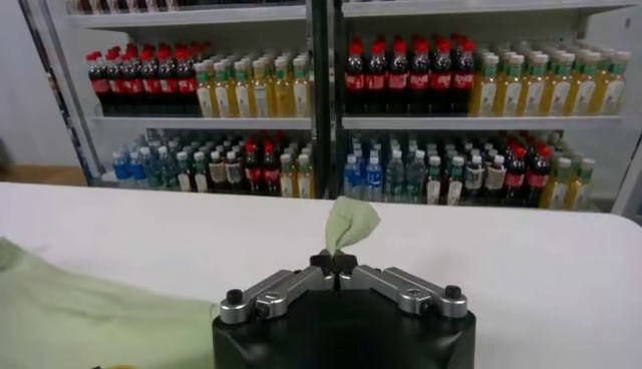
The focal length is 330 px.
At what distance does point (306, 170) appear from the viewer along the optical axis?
1.280 metres

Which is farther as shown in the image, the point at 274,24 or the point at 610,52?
the point at 274,24

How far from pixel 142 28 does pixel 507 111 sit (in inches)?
60.21

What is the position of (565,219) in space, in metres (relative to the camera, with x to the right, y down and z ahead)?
(0.318, 0.044, 0.430)

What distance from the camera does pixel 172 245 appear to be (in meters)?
0.413

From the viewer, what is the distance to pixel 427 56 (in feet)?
3.521

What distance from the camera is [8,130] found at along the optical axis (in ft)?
6.976

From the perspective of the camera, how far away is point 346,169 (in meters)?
1.222

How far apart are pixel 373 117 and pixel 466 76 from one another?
12.80 inches

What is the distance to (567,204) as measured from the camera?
1.149m

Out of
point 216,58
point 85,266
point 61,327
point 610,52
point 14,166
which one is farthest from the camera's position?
point 14,166

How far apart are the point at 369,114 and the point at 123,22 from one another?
0.917 meters

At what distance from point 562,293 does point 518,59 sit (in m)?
0.933

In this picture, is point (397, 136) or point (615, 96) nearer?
point (615, 96)

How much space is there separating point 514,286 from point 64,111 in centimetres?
149.3

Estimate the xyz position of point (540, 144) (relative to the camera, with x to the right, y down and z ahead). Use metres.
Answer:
(0.772, -0.147, 1.167)

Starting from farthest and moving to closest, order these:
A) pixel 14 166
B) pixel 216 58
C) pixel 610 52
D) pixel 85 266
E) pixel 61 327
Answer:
pixel 14 166, pixel 216 58, pixel 610 52, pixel 85 266, pixel 61 327

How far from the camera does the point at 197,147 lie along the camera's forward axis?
1422mm

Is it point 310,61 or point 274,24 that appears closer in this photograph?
point 310,61

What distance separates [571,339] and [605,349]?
0.077 feet

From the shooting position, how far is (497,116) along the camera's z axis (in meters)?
1.093

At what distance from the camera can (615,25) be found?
1.111 m

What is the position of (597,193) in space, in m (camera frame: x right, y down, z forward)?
(1.136, 0.029, 1.355)
